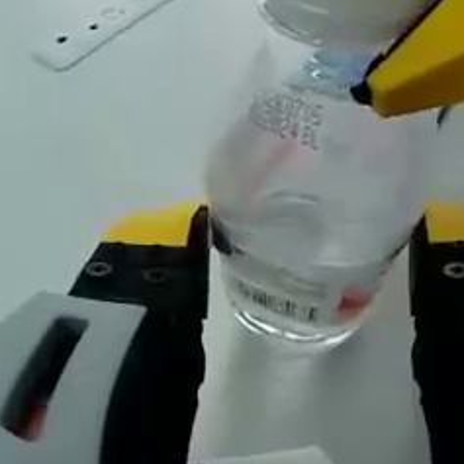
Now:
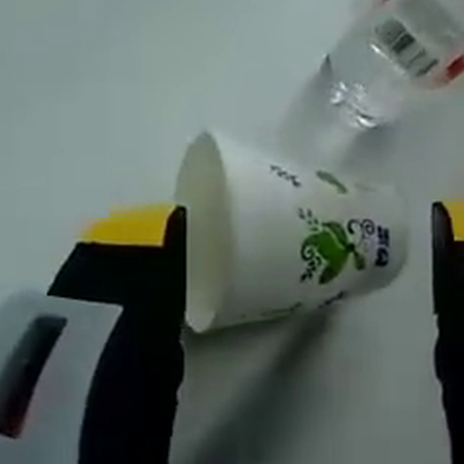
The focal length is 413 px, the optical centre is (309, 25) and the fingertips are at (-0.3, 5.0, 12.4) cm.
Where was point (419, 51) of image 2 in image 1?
[286, 304]
